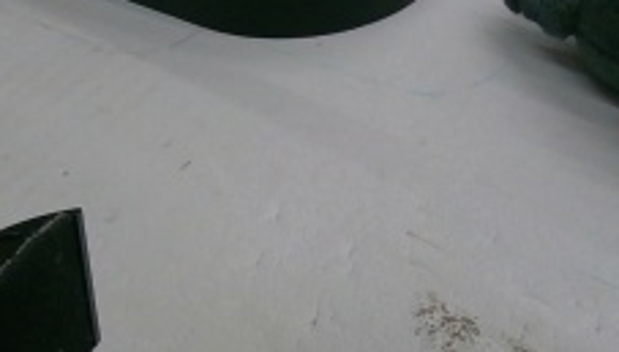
[request] Check if the spot at pixel (402, 9) is closer to camera than the spot at pixel (211, 173).
[A] No
[B] Yes
[reply] [A]
[request] Estimate how far from the lens the spot at pixel (522, 306) is.
[A] 16.5cm
[B] 27.9cm
[C] 47.0cm
[reply] [A]
[request] The spot at pixel (410, 165) or the spot at pixel (249, 296): which one is nearer the camera?
[A] the spot at pixel (249, 296)
[B] the spot at pixel (410, 165)
[reply] [A]
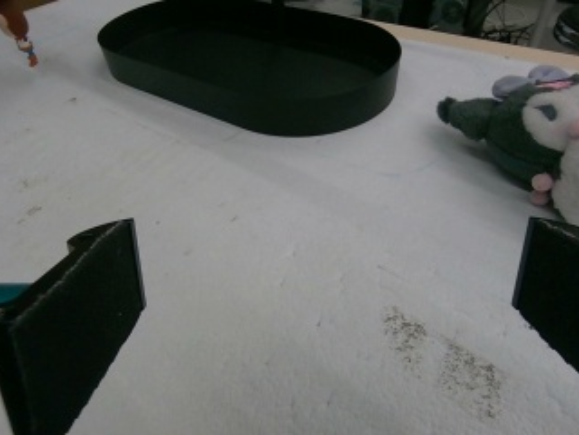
[request] Check if the spot at pixel (326, 162) is closer to camera than the spot at pixel (516, 58).
[A] No
[B] Yes
[reply] [B]
[request] Estimate how far from the lens the spot at pixel (49, 26) is.
[A] 26.0cm
[B] 48.7cm
[reply] [B]
[request] The spot at pixel (570, 67) or the spot at pixel (94, 252): which one is nearer the camera?
[A] the spot at pixel (94, 252)
[B] the spot at pixel (570, 67)
[reply] [A]
